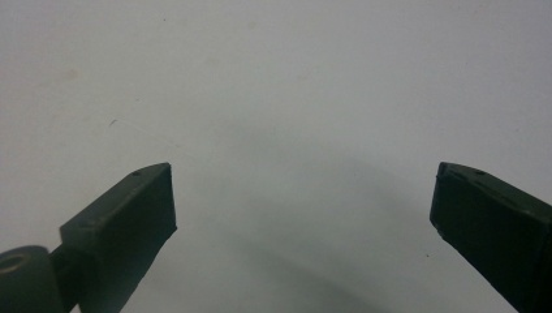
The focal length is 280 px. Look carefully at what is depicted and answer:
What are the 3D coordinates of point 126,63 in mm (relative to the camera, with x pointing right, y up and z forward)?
(-99, 62, 187)

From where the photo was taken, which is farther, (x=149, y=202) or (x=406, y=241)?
(x=406, y=241)

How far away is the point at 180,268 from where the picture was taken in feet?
0.43

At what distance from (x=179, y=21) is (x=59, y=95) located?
9.4 centimetres

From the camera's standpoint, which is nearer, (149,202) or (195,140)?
(149,202)

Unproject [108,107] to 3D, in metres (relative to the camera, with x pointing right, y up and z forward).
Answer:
(-0.101, 0.029, 0.171)

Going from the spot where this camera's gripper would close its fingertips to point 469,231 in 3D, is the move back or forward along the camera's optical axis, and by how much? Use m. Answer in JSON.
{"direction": "back", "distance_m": 0.033}

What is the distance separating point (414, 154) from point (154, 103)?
15.7cm

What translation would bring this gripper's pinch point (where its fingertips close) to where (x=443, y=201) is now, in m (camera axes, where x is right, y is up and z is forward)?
(0.044, -0.008, -0.024)

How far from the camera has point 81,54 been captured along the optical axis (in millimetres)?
190

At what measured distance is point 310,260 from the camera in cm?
13.3

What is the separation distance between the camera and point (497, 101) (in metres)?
0.18

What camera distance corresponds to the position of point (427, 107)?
17.6cm

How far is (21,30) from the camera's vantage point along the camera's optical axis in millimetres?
199

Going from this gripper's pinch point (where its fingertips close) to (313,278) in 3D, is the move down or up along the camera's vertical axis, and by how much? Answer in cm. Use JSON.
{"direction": "down", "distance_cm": 4.9}

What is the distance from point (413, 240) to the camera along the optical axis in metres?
0.14

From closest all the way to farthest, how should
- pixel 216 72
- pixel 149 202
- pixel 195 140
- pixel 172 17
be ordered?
pixel 149 202 → pixel 195 140 → pixel 216 72 → pixel 172 17

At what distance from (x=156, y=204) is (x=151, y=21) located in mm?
178

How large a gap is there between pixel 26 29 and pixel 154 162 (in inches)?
5.92

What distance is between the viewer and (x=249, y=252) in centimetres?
13.4

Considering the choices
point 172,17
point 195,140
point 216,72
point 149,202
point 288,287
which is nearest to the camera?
point 149,202

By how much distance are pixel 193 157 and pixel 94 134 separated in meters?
0.06

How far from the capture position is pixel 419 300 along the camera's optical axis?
0.413 ft

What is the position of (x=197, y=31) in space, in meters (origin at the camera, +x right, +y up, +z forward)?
(-0.056, 0.089, 0.202)

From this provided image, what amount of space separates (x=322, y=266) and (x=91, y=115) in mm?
156

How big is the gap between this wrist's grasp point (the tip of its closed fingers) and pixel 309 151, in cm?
4.9

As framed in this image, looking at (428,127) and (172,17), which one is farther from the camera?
(172,17)
